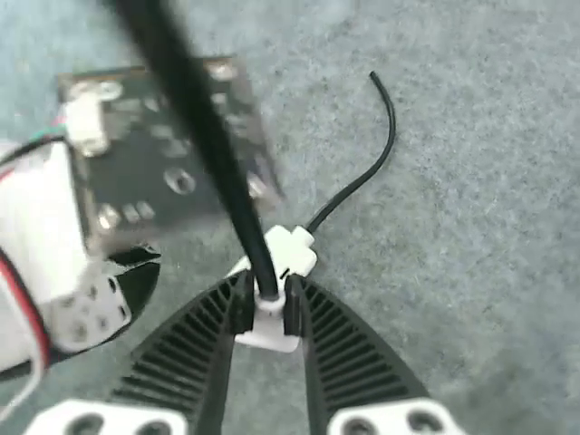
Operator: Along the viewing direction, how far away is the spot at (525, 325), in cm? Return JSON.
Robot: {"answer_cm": 20.7}
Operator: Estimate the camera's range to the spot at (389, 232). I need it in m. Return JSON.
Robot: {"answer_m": 0.225}
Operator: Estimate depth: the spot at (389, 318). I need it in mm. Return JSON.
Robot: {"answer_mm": 208}
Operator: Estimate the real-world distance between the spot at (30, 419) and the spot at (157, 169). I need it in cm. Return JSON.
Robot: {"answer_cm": 18.1}
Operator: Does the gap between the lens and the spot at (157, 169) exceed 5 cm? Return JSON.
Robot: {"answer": true}
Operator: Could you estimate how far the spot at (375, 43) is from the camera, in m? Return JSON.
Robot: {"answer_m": 0.270}
